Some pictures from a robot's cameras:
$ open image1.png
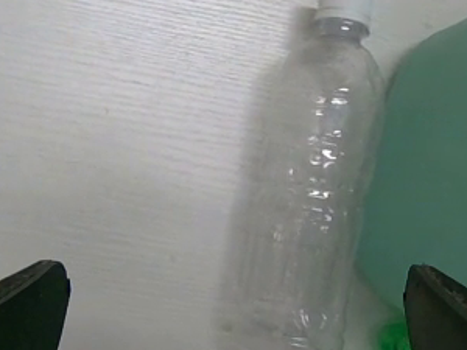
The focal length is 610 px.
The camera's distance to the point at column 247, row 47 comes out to 0.366 m.
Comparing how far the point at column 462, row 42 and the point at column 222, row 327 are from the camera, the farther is the point at column 222, row 327.
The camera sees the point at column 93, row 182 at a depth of 0.351 m.
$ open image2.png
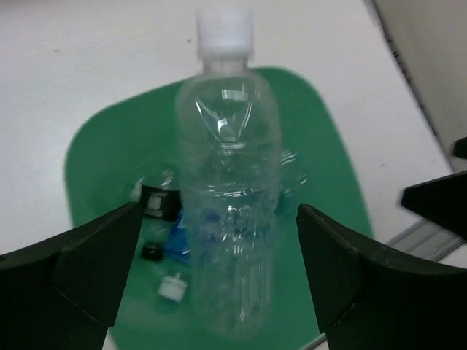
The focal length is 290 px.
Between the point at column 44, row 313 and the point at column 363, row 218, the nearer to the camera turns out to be the point at column 44, row 313.
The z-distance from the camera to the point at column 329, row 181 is 0.257 m.
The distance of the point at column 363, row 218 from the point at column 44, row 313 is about 0.224 m.
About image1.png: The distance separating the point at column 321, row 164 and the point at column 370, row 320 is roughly 0.121 m.
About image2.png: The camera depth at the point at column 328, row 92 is 0.536 m.
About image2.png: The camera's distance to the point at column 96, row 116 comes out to 0.184 m.
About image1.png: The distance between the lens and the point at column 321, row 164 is 0.337 m.
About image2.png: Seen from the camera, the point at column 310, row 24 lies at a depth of 0.544 m.
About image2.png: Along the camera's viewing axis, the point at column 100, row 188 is 0.238 m out.
